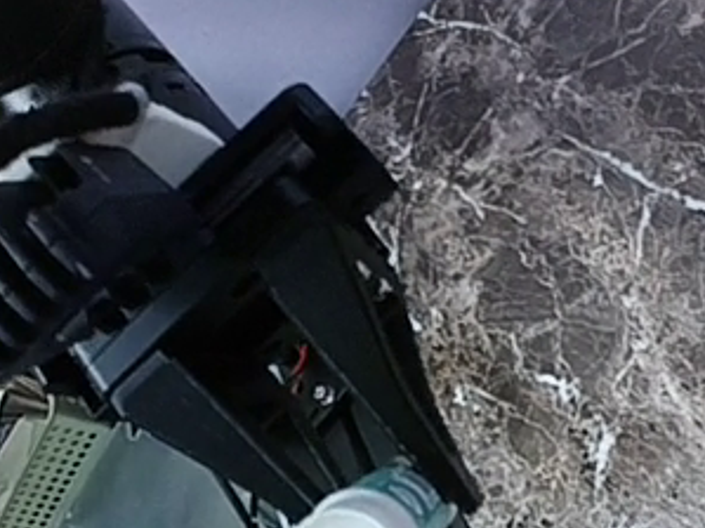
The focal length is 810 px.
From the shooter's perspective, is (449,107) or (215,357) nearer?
(215,357)

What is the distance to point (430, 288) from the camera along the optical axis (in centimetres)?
50.4

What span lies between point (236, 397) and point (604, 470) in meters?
0.217

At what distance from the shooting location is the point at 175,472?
680 millimetres

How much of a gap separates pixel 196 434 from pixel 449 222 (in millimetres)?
351

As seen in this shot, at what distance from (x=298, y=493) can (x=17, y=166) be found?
0.341ft

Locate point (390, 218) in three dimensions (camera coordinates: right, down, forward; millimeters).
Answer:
(27, -33, 573)

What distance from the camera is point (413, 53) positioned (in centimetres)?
64.8

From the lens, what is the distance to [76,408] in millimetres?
811

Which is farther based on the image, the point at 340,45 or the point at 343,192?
the point at 340,45

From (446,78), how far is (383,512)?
492 mm

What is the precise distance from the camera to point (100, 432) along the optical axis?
826mm

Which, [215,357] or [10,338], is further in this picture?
[215,357]

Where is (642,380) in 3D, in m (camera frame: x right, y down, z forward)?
(0.132, 0.050, 0.349)

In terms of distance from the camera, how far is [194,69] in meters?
0.681

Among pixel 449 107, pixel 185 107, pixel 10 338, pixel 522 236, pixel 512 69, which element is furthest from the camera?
pixel 449 107

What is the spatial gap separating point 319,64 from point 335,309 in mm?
561

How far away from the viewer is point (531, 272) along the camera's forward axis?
0.437 meters

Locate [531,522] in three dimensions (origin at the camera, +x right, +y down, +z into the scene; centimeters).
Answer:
(8.6, 12.1, 36.4)

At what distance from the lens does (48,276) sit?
0.353ft

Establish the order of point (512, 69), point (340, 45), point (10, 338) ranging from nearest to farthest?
point (10, 338)
point (512, 69)
point (340, 45)

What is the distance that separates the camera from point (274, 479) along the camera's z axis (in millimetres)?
186

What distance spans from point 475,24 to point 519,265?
234mm
